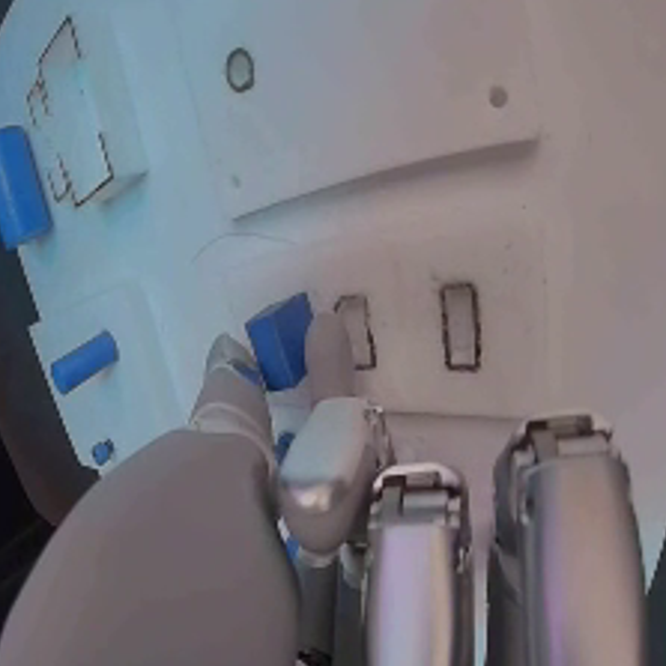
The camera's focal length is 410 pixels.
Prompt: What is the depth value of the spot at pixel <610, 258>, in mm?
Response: Approximately 111 mm.

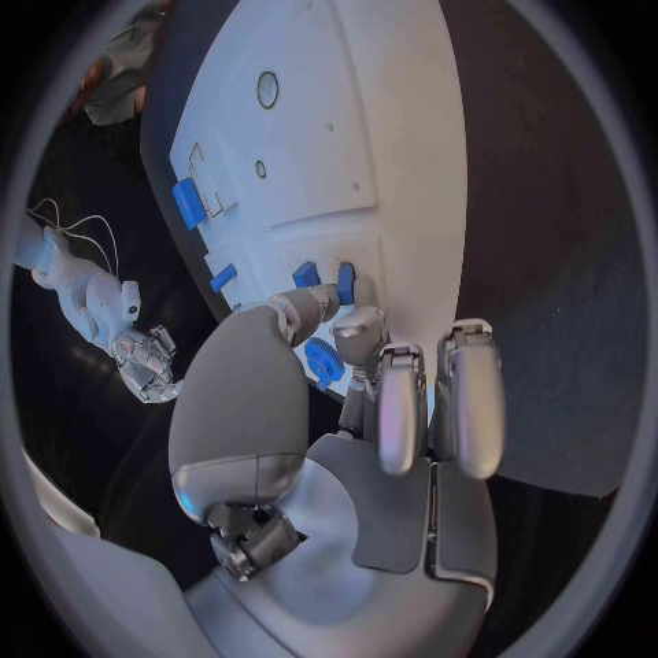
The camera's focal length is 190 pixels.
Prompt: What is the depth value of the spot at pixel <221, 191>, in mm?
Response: Approximately 154 mm.

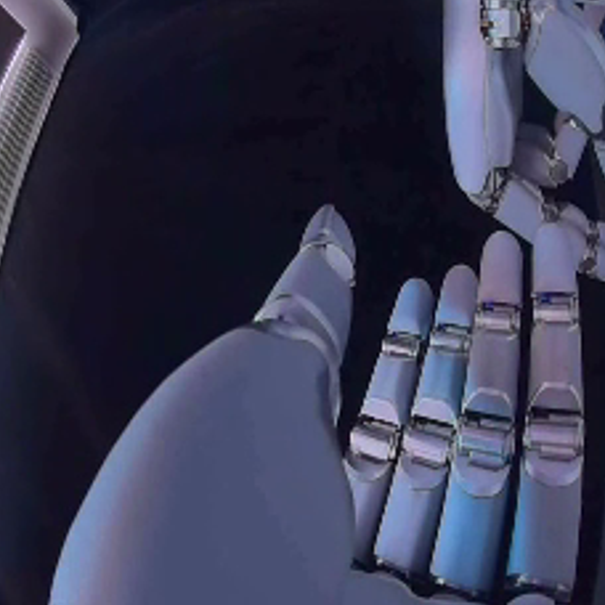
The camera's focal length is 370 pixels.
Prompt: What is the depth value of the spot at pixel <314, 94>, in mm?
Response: Approximately 681 mm.

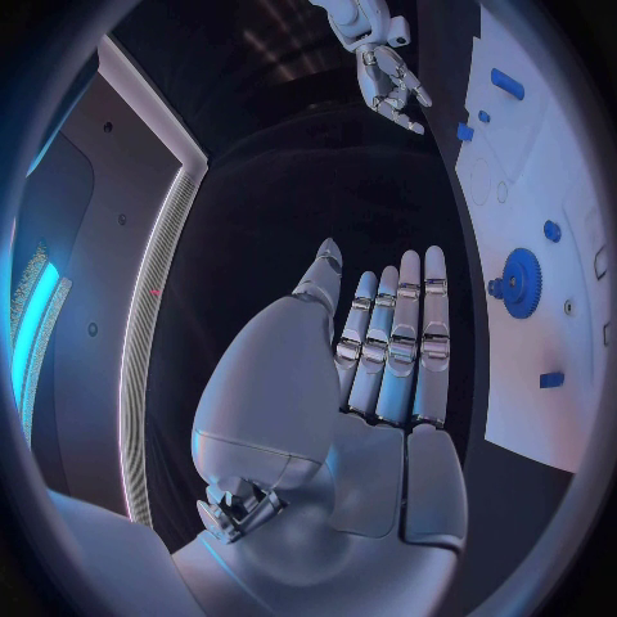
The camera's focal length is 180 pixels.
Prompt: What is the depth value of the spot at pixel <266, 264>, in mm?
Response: Approximately 660 mm.

